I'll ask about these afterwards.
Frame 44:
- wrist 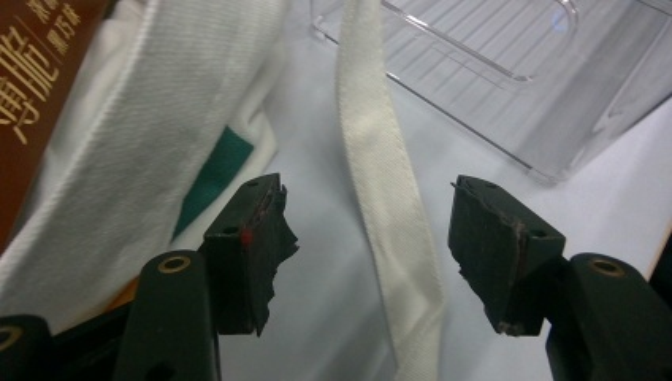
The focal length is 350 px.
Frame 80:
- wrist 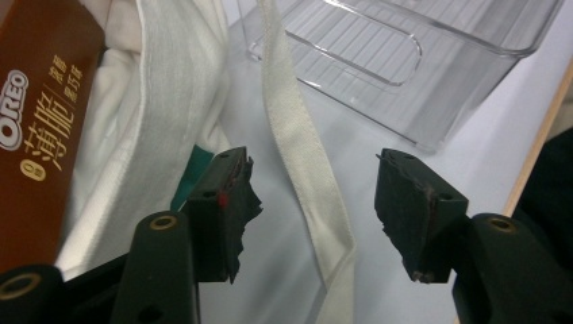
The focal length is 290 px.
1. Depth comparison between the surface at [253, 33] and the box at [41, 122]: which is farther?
the surface at [253, 33]
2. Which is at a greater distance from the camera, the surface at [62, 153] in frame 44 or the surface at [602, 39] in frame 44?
the surface at [602, 39] in frame 44
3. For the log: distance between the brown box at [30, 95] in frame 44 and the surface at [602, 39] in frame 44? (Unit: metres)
0.280 m
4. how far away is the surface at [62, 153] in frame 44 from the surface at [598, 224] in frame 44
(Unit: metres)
0.222 m
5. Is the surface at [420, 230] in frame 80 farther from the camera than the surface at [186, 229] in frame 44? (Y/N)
N
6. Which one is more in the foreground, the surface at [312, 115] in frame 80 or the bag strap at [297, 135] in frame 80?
the bag strap at [297, 135] in frame 80
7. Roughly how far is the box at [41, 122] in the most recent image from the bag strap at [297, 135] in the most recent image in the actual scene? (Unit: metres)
0.129 m
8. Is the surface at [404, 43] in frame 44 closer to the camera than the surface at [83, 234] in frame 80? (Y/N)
N
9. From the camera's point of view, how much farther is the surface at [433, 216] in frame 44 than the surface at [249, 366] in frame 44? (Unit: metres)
0.027 m
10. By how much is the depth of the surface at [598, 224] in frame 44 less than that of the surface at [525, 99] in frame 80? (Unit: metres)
0.048 m
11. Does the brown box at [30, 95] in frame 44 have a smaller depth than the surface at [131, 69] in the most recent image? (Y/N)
Y
